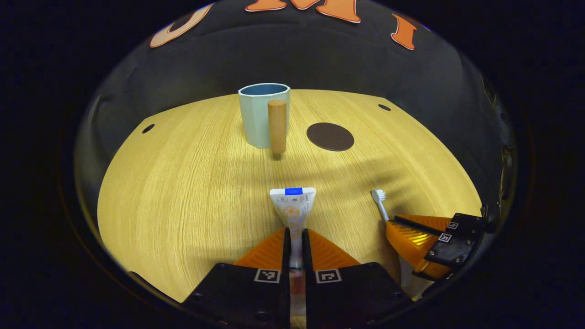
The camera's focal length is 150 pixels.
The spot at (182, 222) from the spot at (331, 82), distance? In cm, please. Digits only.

61.6

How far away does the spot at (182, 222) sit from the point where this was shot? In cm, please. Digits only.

14.3

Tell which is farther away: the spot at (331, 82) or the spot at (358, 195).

spot at (331, 82)

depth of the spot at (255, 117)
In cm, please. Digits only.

18.6

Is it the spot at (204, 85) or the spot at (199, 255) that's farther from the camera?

spot at (204, 85)

